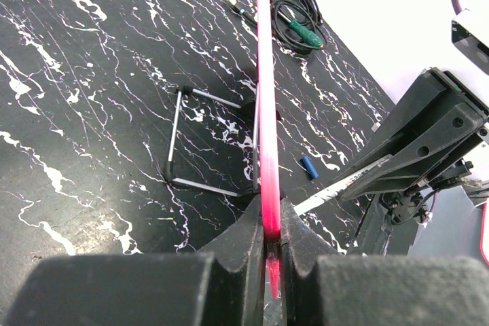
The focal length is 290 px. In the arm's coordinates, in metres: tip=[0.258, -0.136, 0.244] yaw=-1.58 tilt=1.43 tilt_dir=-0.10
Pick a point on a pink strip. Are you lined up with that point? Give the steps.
Pink strip: pixel (266, 104)
Where the gripper would land if it went straight down: (155, 270)
Offset right in the picture ≈ -0.034 m (measured in the arm's xy plane; from this camera angle, the point appears right of the landing spot)
Offset up in the picture ≈ 0.011 m
Picture right, in the arm's axes = (cos(yaw), sin(yaw)) = (cos(-1.58), sin(-1.58)) = (-0.009, -1.000)
Picture up, in the arm's axes = (-sin(yaw), cos(yaw)) = (1.000, -0.009)
Move = offset right × picture right + offset up × picture up = -0.034 × (-0.009, -1.000) + 0.011 × (1.000, -0.009) = (0.011, 0.034) m
Target = tip + move = (0.258, -0.136) + (0.011, 0.034) = (0.269, -0.102) m
Distance to move = √(0.011² + 0.034²) = 0.036 m
Lined up (within 0.02 m)? 0.036 ≥ 0.02, so no
